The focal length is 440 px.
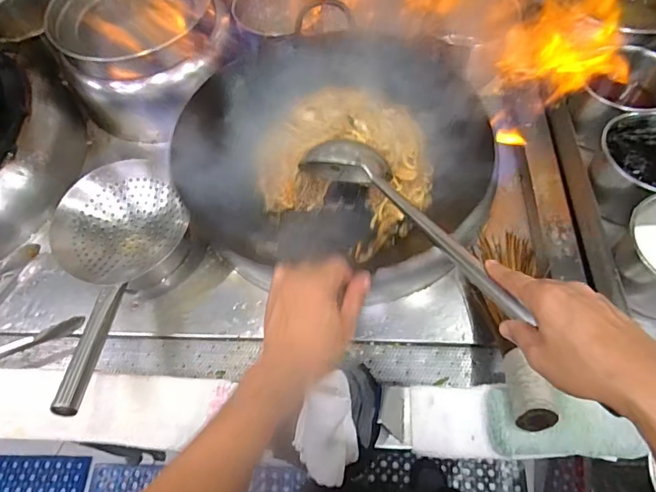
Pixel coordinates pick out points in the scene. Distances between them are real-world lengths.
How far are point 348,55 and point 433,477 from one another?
1208mm

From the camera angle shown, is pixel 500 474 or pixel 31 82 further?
pixel 500 474

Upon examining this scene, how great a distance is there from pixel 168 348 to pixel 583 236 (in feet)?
2.316

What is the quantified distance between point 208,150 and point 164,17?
1.053 ft

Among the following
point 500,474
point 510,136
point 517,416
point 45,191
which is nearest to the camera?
point 517,416

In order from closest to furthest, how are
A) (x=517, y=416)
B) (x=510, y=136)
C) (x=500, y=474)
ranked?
(x=517, y=416) < (x=510, y=136) < (x=500, y=474)

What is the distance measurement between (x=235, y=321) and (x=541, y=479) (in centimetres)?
112.6

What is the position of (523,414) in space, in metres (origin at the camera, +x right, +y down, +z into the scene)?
(0.233, 0.201, 0.529)

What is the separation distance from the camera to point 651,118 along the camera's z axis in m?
0.656

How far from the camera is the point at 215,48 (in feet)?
2.977

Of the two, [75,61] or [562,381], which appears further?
[75,61]

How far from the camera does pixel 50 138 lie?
88.9 cm

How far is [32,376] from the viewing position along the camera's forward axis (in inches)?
28.08

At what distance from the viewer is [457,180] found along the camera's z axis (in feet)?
1.960

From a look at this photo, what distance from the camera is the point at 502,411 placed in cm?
56.6

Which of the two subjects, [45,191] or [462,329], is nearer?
[462,329]

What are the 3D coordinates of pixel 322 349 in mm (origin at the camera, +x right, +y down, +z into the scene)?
(-5, 93, 396)

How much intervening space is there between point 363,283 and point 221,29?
68.8 centimetres

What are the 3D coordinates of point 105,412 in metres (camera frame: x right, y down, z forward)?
(-0.320, 0.239, 0.636)

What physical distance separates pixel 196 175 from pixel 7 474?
4.755ft

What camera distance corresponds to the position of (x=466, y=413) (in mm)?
608

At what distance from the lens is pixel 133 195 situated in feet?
2.705

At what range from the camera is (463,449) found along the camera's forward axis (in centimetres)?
59.5
